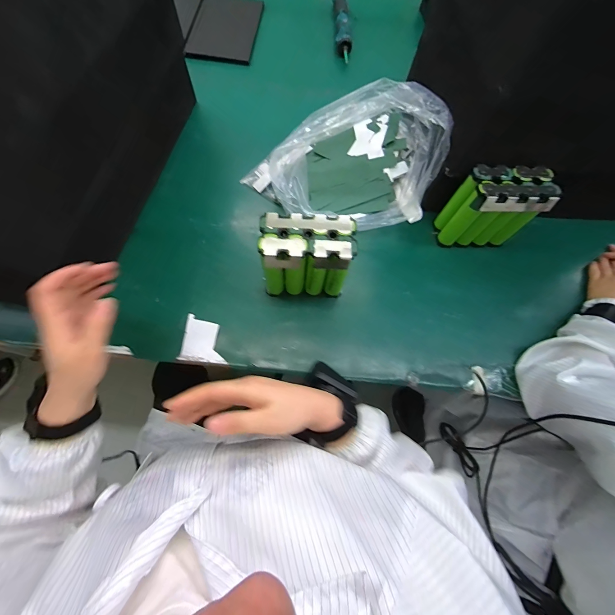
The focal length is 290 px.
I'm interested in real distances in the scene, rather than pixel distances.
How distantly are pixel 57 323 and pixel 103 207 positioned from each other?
267mm

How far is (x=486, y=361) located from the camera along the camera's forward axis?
0.493 metres

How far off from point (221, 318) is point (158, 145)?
1.217 ft

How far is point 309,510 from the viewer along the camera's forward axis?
0.844ft

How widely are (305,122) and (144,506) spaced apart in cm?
59.9

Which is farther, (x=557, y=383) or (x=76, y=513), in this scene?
(x=557, y=383)

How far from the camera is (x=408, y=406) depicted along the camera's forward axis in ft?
3.298

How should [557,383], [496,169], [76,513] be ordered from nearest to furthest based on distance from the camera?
[76,513], [557,383], [496,169]

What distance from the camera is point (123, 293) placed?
0.495 metres

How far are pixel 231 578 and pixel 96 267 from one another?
32.5 centimetres

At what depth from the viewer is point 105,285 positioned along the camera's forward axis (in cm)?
35.9

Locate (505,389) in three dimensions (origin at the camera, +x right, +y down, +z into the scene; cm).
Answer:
(32.9, 13.6, 47.8)

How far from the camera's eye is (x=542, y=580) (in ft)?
1.706

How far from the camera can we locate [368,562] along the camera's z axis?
0.214 meters

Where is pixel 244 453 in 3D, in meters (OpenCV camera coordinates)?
(-0.069, 0.161, 0.318)

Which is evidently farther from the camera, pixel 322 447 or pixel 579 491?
pixel 579 491

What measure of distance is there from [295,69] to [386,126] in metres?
0.343

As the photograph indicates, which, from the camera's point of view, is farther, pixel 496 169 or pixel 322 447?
pixel 496 169

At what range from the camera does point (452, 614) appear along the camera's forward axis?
182mm

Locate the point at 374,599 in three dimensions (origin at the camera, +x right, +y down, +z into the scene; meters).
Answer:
(0.045, 0.196, 0.194)

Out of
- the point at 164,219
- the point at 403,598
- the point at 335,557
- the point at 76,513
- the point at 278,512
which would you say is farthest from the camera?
the point at 164,219

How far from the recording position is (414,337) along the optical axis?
0.524 meters

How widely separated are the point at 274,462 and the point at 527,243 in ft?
2.097
